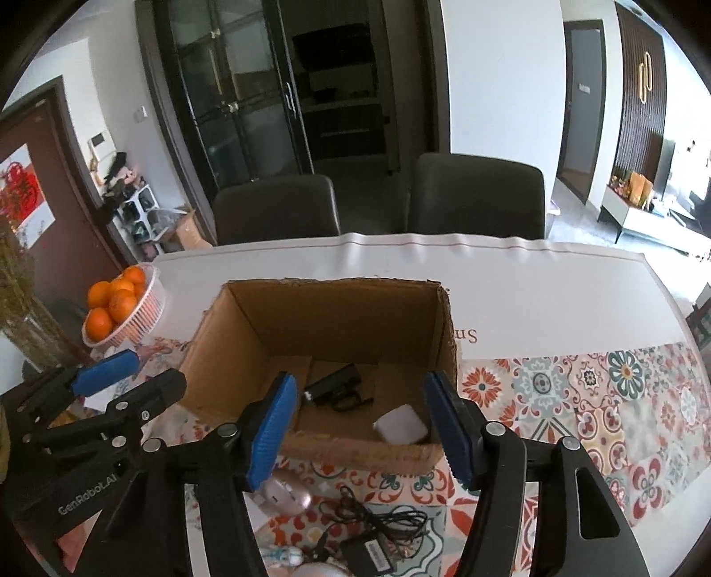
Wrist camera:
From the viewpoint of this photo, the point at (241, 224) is 25.6in away.
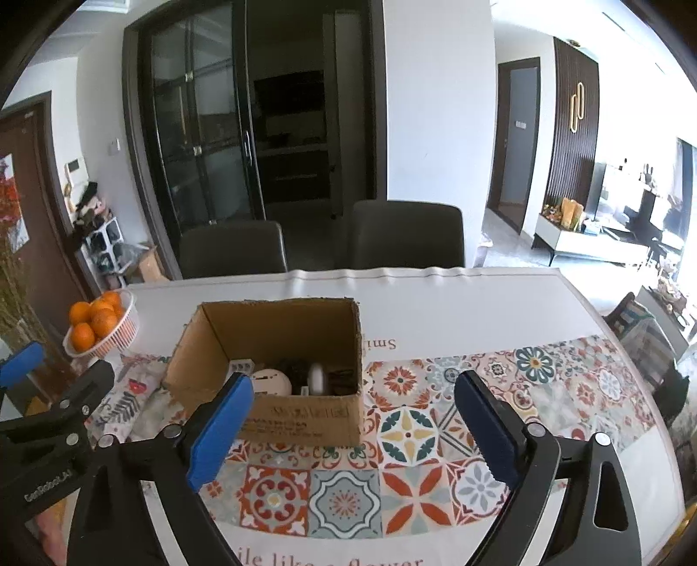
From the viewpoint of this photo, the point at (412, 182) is 52.1in away.
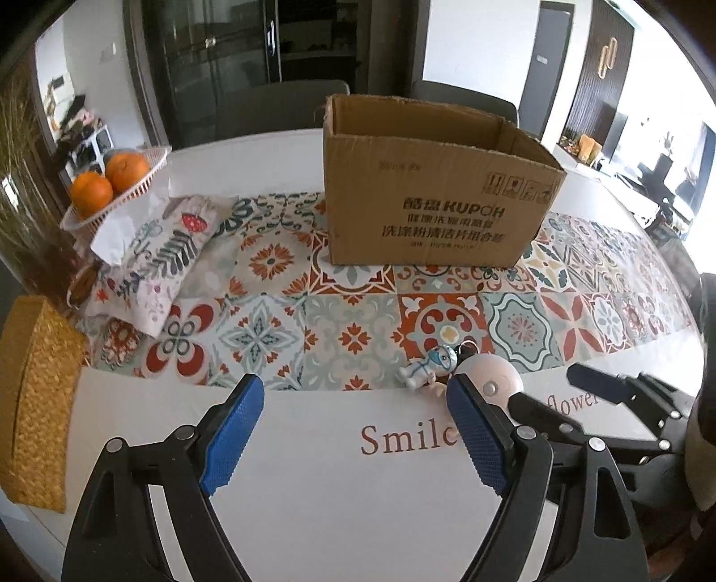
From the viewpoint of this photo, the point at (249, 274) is 11.6in away.
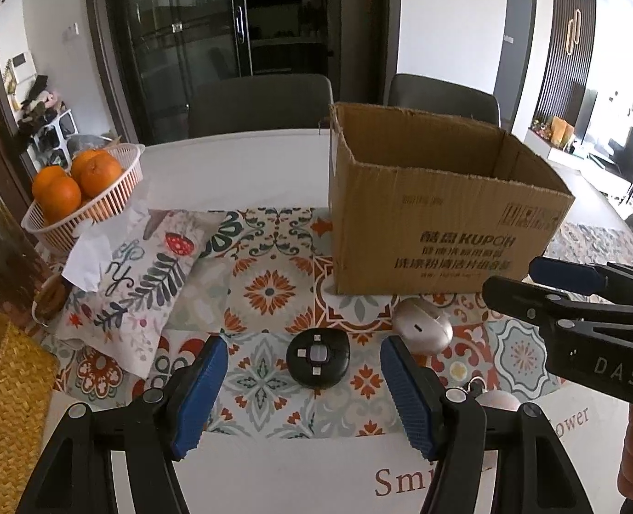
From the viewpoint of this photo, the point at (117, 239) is 9.2in away.
